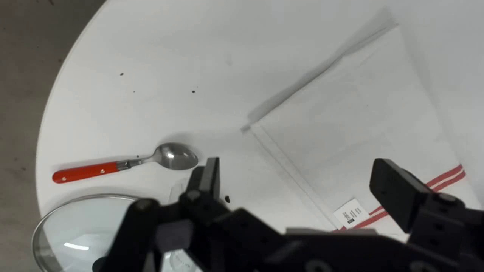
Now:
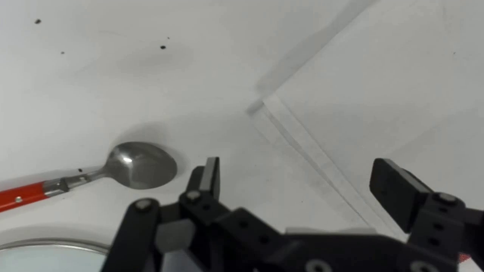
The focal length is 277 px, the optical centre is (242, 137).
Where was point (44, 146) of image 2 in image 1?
[118, 141]
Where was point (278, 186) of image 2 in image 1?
[257, 173]
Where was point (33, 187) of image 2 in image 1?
[111, 164]
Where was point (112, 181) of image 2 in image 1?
[157, 164]
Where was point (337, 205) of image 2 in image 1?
[293, 187]
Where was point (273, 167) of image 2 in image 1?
[254, 162]
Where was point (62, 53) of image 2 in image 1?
[134, 91]
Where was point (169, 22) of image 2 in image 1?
[199, 79]
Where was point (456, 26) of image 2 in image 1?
[370, 90]
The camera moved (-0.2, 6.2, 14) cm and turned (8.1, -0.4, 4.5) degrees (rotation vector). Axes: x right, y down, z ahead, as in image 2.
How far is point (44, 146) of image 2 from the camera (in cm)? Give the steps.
Same point in image 1: (118, 141)
Lens distortion: small
With the camera's turn undone = (118, 141) rotated by (-8.1, 0.4, -4.5) degrees = (121, 190)
Parallax in x = 121 - 44 = 77 px
Pixels from centre = 121 - 242 = -121 px
Depth = (focal length * move right - pixels from centre * move ahead) / parallax = (277 * (-0.2) - (-121) * 14) / 77 = (-55.4 - (-1694)) / 77 = 1638.6 / 77 = 21.3 cm
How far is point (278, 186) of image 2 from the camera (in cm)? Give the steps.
Same point in image 1: (257, 173)
Lens distortion: small
With the camera's turn undone = (257, 173) rotated by (-8.1, 0.4, -4.5) degrees = (264, 212)
Parallax in y = 212 - 186 = 26 px
Pixels from centre = 212 - 137 = 75 px
Depth = (focal length * move down - pixels from centre * move ahead) / parallax = (277 * 6.2 - 75 * 14) / 26 = (1717.4 - 1050) / 26 = 667.4 / 26 = 25.7 cm
